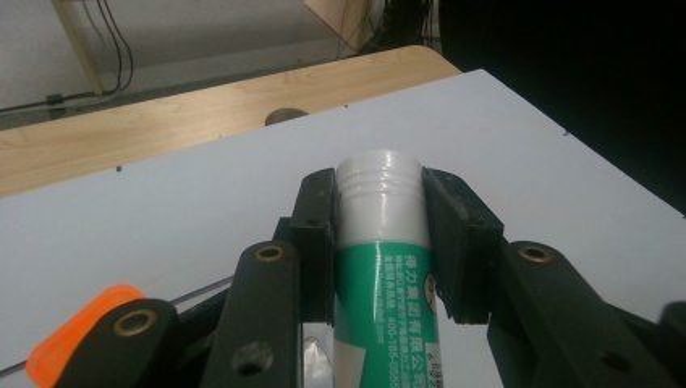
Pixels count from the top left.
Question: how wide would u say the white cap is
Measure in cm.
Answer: 2.3

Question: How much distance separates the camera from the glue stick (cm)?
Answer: 7.5

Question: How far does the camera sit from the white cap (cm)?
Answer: 9.3

